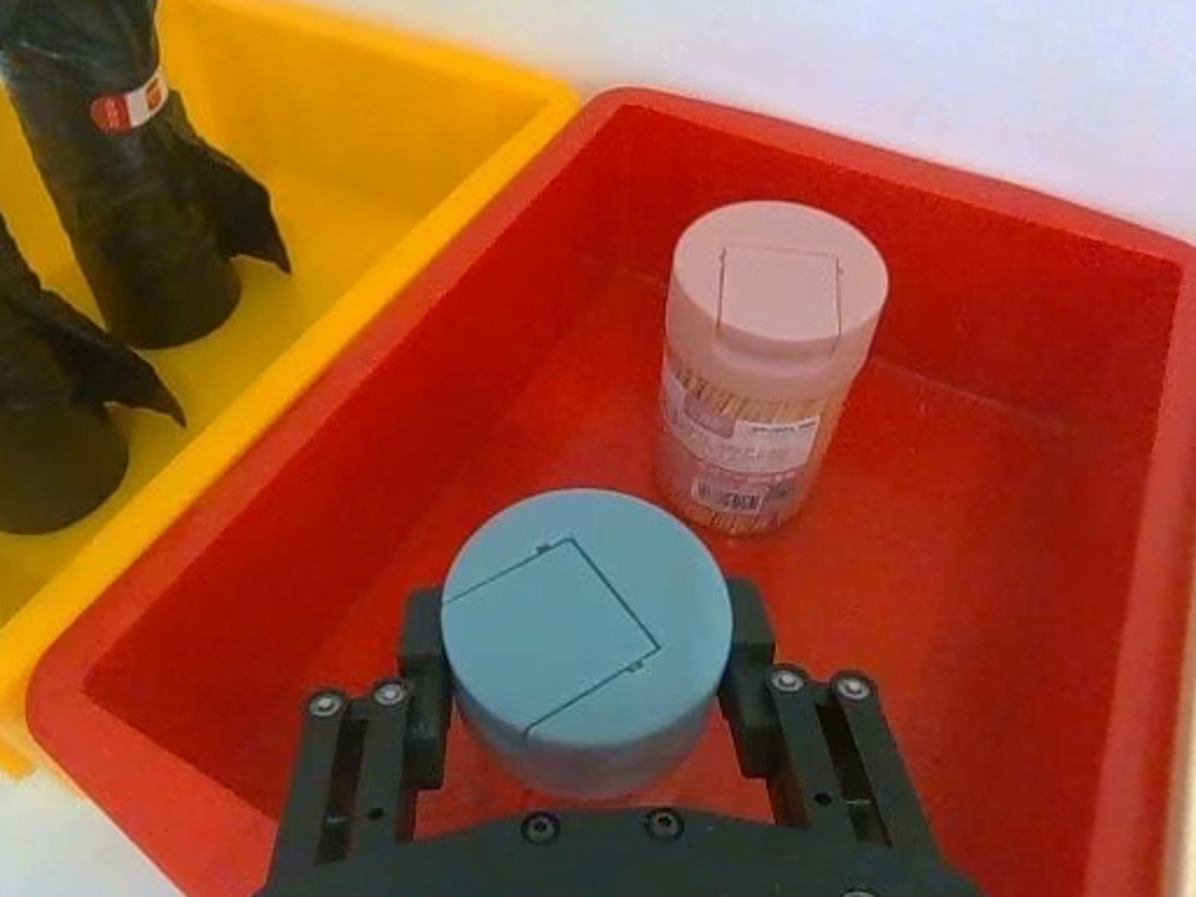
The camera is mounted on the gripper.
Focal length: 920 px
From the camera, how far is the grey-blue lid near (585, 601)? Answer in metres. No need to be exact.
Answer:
0.15 metres
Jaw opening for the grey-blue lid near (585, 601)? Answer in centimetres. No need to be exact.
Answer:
5 centimetres
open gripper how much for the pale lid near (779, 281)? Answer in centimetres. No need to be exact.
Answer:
5 centimetres
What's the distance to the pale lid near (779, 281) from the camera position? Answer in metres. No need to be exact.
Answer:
0.21 metres
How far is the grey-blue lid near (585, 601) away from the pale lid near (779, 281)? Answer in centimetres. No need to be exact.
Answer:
10 centimetres
